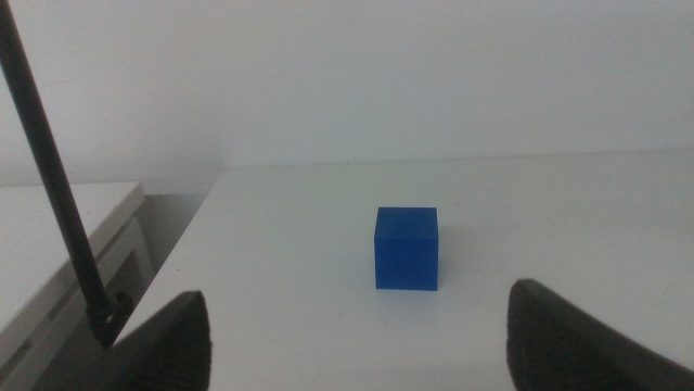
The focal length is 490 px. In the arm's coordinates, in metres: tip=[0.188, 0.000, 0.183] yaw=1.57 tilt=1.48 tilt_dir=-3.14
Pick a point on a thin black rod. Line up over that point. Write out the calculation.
Thin black rod: at (13, 58)
Where the gripper would land: below the image
Gap right in the image: about -0.255 m
Gap up in the image: about 0.288 m
Image right, in the arm's axes = (cos(yaw), sin(yaw)) = (cos(1.57), sin(1.57)) = (0.001, 1.000)
Image up, in the arm's axes = (-sin(yaw), cos(yaw)) = (-1.000, 0.001)
Move = gap right * image right + gap up * image up = -0.255 * (0.001, 1.000) + 0.288 * (-1.000, 0.001) = (-0.288, -0.255) m
Goal = tip + move = (0.188, 0.000) + (-0.288, -0.255) = (-0.100, -0.255) m
Distance to move = sqrt((-0.288)^2 + (-0.255)^2) = 0.385 m
Lined up before the move (within 0.02 m)? 0.385 >= 0.02, so no
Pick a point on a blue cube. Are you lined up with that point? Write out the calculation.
Blue cube: at (406, 237)
Where the gripper would land: below the image
Gap right in the image: about 0.038 m
Gap up in the image: about 0.238 m
Image right, in the arm's axes = (cos(yaw), sin(yaw)) = (cos(1.57), sin(1.57)) = (0.001, 1.000)
Image up, in the arm's axes = (-sin(yaw), cos(yaw)) = (-1.000, 0.001)
Move = gap right * image right + gap up * image up = 0.038 * (0.001, 1.000) + 0.238 * (-1.000, 0.001) = (-0.238, 0.038) m
Goal = tip + move = (0.188, 0.000) + (-0.238, 0.038) = (-0.050, 0.038) m
Distance to move = sqrt((-0.238)^2 + 0.038^2) = 0.241 m
Lined up (within 0.02 m)? 0.241 >= 0.02, so no
